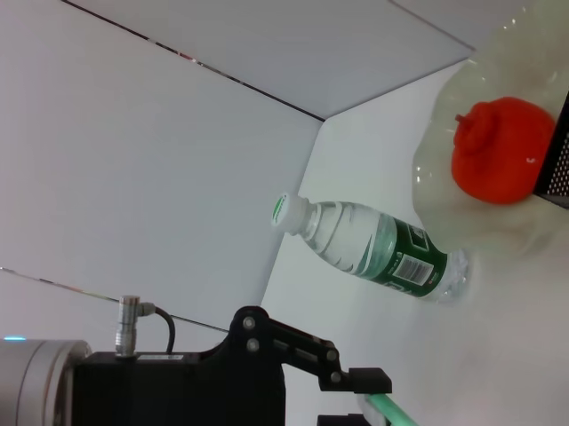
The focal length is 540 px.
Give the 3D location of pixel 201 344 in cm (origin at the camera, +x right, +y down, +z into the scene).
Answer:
(-14.8, 21.7, 89.8)

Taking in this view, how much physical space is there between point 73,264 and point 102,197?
0.365ft

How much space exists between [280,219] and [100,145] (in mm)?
509

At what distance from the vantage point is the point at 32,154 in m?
0.80

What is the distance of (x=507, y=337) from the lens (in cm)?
41.3

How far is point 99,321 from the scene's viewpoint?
0.84m

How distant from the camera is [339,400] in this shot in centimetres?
59.5

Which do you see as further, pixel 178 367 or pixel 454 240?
pixel 454 240

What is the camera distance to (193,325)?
89.4 centimetres

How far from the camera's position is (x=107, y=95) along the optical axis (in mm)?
836

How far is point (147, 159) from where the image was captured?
85.9cm

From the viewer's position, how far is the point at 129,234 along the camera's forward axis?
33.60 inches

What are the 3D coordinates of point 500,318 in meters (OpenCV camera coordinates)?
(0.165, 0.082, 0.426)

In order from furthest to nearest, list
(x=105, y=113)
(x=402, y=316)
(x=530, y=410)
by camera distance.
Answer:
(x=105, y=113), (x=402, y=316), (x=530, y=410)

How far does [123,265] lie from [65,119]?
0.24 m

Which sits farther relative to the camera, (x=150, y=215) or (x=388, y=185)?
(x=150, y=215)

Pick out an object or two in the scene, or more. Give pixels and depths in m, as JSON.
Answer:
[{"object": "green fruit plate", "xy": [440, 209], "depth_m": 0.474}, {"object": "orange", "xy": [497, 159], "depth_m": 0.427}]

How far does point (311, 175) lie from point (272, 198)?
8.1cm
